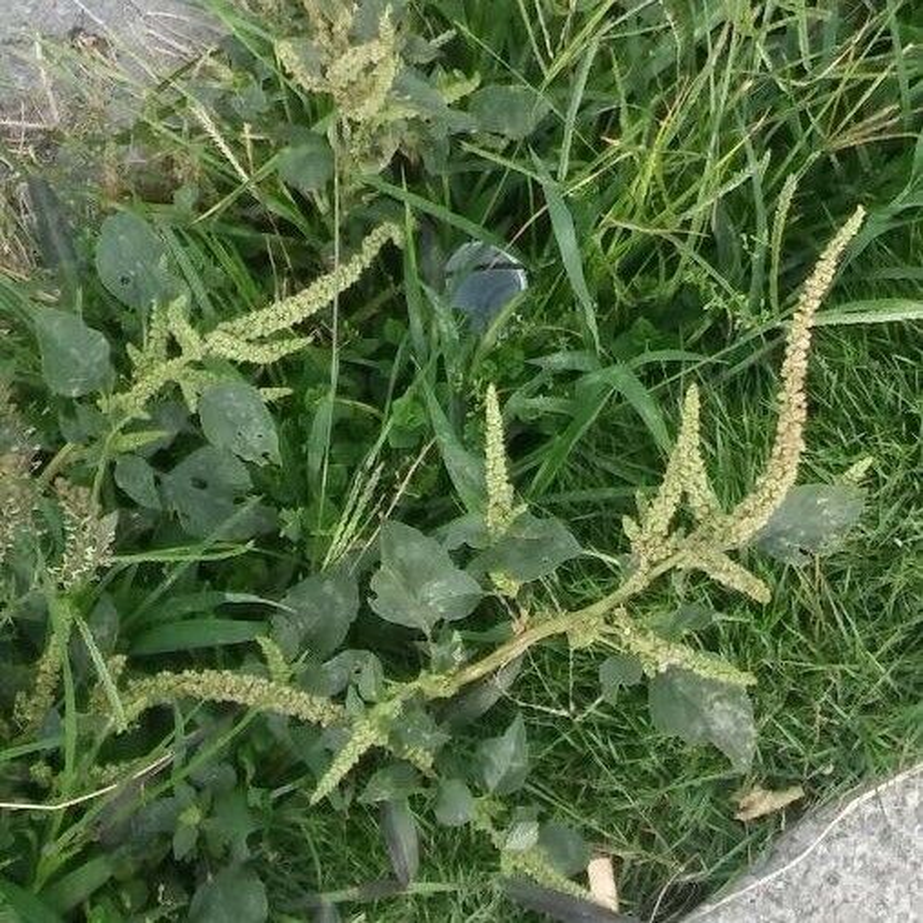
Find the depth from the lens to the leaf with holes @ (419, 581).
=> 35.1 inches.
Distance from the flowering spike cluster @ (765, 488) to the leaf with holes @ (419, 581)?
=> 7.3 inches.
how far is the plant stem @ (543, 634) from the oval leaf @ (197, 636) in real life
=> 6.7 inches.
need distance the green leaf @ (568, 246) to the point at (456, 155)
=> 3.4 inches.
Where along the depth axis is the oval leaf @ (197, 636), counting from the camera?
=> 36.9 inches.
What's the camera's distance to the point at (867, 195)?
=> 39.6 inches.
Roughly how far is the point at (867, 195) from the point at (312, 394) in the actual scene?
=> 11.6 inches.
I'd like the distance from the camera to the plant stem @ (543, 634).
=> 34.5 inches.
